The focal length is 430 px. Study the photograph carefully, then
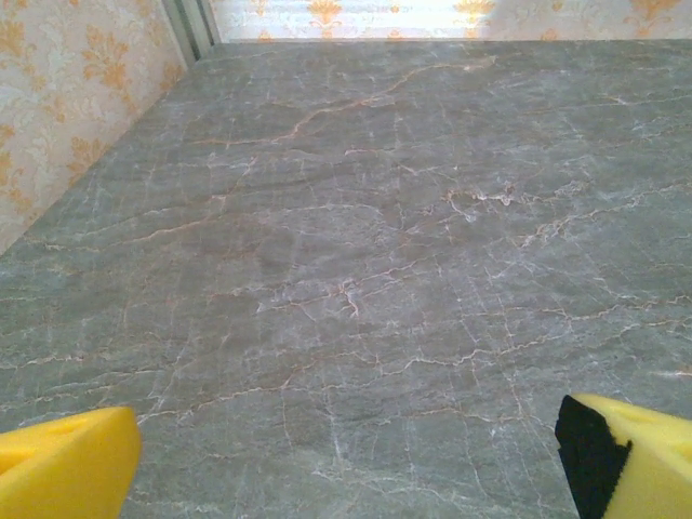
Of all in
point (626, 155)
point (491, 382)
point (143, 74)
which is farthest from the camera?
point (143, 74)

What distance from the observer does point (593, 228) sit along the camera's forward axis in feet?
0.730

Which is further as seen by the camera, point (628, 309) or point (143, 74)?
point (143, 74)

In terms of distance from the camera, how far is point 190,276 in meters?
0.233

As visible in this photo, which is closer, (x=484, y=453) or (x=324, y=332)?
(x=484, y=453)

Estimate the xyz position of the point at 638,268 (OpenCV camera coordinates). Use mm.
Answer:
(143, 4, 202)

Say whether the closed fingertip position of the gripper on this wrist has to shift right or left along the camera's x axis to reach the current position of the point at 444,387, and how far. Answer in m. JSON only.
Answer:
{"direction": "right", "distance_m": 0.042}

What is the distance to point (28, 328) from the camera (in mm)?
223

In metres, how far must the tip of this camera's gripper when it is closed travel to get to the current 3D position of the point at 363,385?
0.089

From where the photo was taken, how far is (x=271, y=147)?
308 mm

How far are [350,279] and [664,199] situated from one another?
17.7cm

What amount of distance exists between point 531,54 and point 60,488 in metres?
0.411

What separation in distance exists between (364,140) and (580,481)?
25.3 cm

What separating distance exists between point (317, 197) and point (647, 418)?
21.2 cm

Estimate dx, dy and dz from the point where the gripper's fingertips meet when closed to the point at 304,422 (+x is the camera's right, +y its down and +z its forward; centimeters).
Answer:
(-1.6, 3.1, 7.9)

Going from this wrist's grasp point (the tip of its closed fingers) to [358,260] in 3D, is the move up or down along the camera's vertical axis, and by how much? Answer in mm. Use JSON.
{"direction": "up", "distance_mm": 35}

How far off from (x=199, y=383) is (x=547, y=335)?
0.510 feet

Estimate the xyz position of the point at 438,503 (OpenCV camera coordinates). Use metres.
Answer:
(0.034, 0.085, 0.148)

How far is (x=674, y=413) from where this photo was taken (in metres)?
0.158

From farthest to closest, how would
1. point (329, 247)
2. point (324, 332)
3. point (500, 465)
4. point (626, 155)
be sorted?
point (626, 155) → point (329, 247) → point (324, 332) → point (500, 465)

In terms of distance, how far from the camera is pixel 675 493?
6.2 centimetres

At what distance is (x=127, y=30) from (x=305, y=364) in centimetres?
37.1

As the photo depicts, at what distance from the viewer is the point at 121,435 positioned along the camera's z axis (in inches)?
3.49

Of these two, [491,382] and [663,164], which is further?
[663,164]

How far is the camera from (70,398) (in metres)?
0.192

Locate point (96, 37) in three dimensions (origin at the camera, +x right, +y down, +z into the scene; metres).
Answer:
(-0.208, -0.190, 0.359)

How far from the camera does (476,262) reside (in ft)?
0.711
